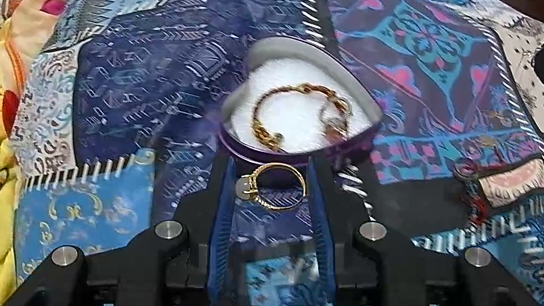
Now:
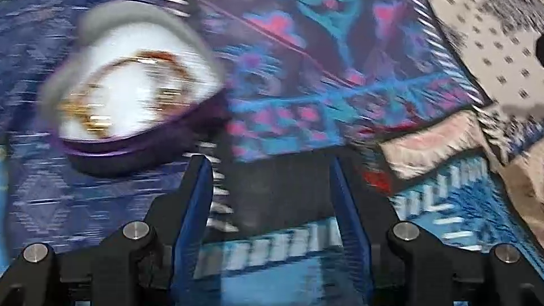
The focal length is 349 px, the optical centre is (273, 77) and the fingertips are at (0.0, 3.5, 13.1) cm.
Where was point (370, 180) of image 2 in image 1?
[473, 205]
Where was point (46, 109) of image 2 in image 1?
[205, 122]
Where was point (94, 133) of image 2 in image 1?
[266, 148]
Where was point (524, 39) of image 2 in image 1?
out of view
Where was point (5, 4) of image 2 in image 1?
[139, 18]
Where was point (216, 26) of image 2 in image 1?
[352, 71]
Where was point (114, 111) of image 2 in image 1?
[284, 132]
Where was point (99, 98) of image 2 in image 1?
[270, 119]
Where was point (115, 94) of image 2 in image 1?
[285, 117]
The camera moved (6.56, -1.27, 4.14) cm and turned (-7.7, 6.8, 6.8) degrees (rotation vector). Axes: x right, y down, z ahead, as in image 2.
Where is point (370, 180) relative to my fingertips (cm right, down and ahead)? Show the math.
Same point in image 1: (473, 205)
Lens distortion: too large to triangulate
Estimated depth ≈ 18.2 cm
Right of the camera ≈ 5.4 cm
Down from the camera ≈ 5.7 cm
From the fingertips = (right, down, depth) − fingertips = (5.4, 5.7, 18.2) − (0.0, 3.5, 13.1) = (5.4, 2.2, 5.1) cm
Between the fingers? no
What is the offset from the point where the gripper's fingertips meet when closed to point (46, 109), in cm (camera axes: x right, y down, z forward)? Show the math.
Same point in image 1: (205, 122)
Lens distortion: too large to triangulate
Estimated depth ≈ 14.7 cm
Right of the camera ≈ -11.4 cm
Down from the camera ≈ 1.6 cm
From the fingertips = (right, down, depth) − fingertips = (-11.4, 1.6, 14.7) − (0.0, 3.5, 13.1) = (-11.4, -1.9, 1.6) cm
Between the fingers? no
